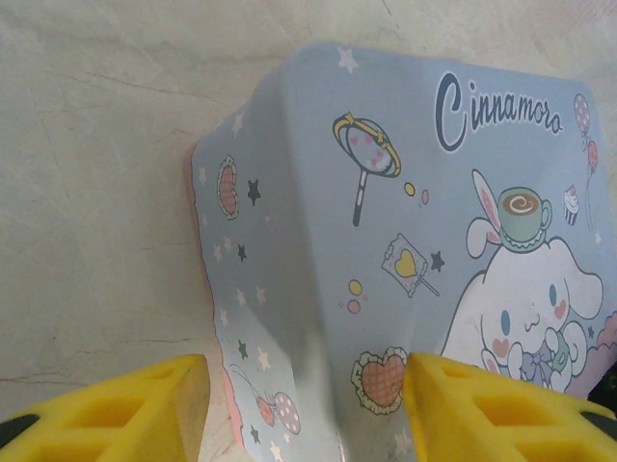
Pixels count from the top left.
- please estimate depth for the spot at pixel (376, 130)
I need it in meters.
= 0.091
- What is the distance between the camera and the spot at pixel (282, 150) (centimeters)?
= 8.1
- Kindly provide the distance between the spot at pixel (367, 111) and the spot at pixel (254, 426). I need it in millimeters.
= 103
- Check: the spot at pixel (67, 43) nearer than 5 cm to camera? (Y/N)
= N.
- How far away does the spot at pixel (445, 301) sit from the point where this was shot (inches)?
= 4.0
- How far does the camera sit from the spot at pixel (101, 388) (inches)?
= 2.9
